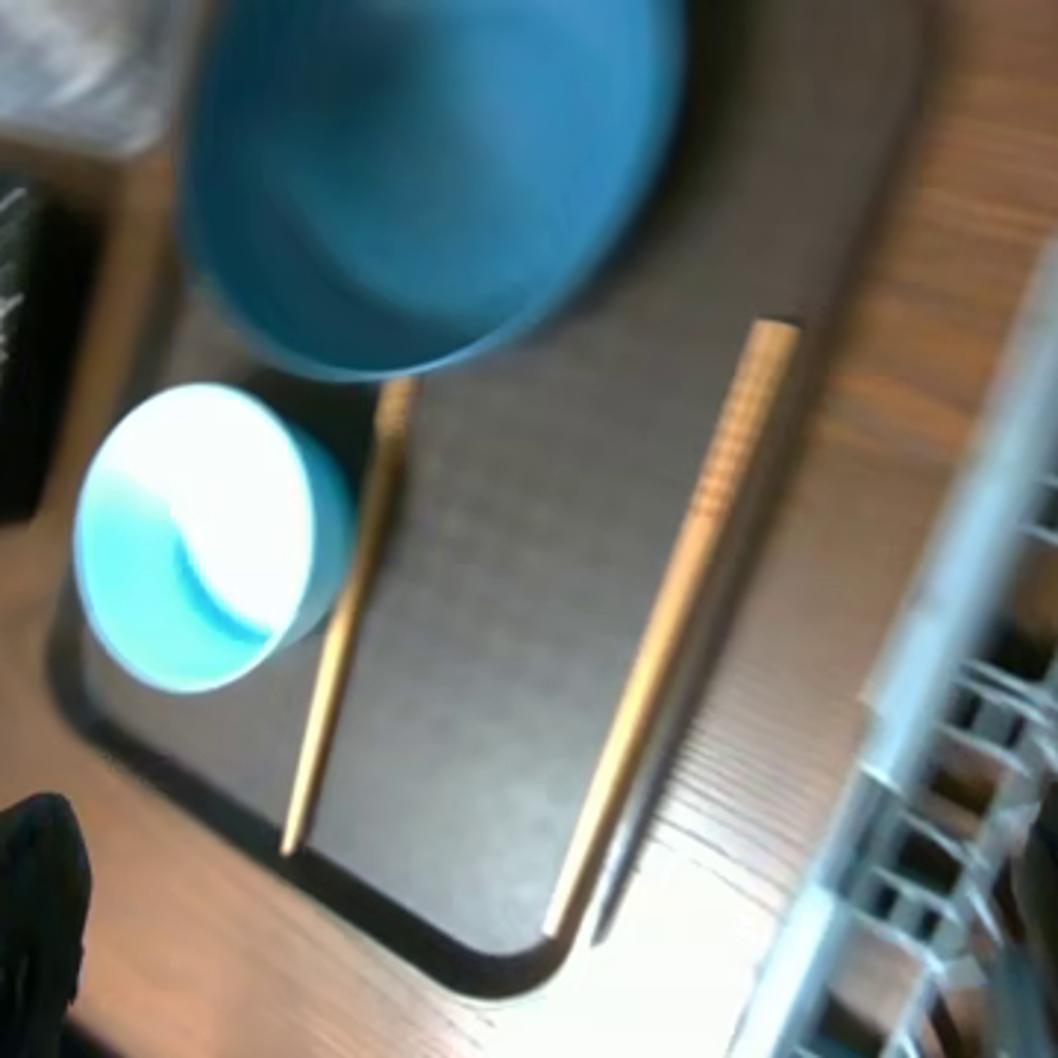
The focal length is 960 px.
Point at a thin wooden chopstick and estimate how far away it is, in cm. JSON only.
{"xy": [771, 336], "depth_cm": 33.3}
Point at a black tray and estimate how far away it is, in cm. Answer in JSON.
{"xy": [562, 427], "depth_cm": 36.4}
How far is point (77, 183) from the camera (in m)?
0.472
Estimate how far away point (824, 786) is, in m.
0.322
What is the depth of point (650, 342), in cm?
35.1
